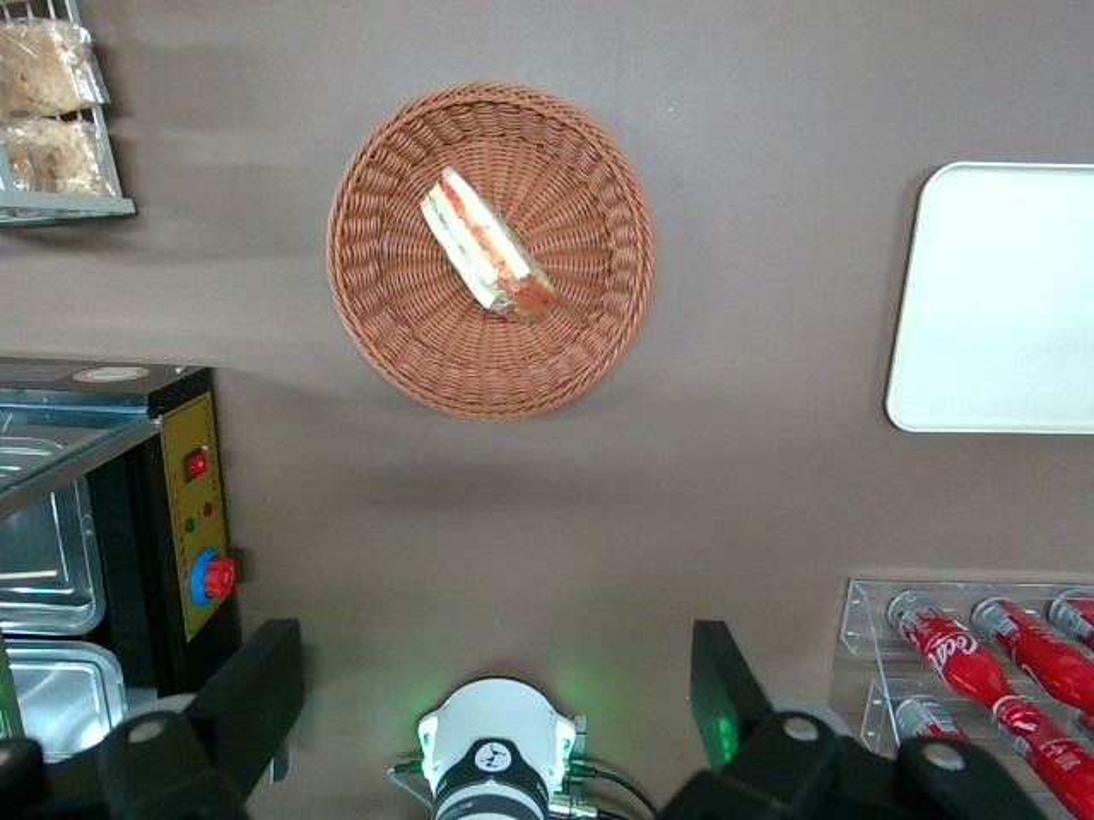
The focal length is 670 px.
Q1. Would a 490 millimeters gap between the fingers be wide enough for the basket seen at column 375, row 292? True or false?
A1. True.

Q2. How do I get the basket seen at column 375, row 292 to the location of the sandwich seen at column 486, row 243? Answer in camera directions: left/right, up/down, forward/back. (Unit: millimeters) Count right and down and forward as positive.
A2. [114, -24, -87]

